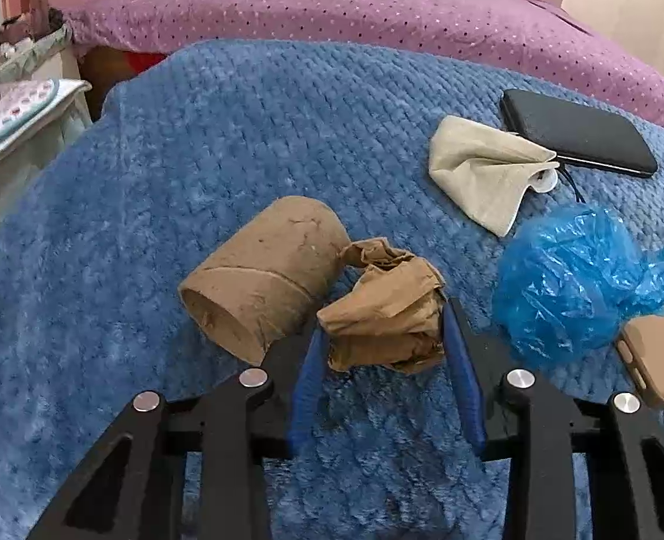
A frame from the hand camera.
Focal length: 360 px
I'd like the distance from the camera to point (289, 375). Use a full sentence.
From where the picture was taken, point (289, 375) is about 8.5 cm away.
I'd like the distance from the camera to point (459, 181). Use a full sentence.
From where the picture was taken, point (459, 181) is about 18.9 cm away.
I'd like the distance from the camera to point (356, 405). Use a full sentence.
From where the picture was taken, point (356, 405) is about 12.4 cm away.
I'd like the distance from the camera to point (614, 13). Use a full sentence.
From where the picture was taken, point (614, 13) is about 127.1 cm away.
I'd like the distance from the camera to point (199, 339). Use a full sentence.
From where the picture was taken, point (199, 339) is about 13.8 cm away.
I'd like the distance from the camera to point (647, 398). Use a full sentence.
From where the picture was taken, point (647, 398) is about 11.2 cm away.
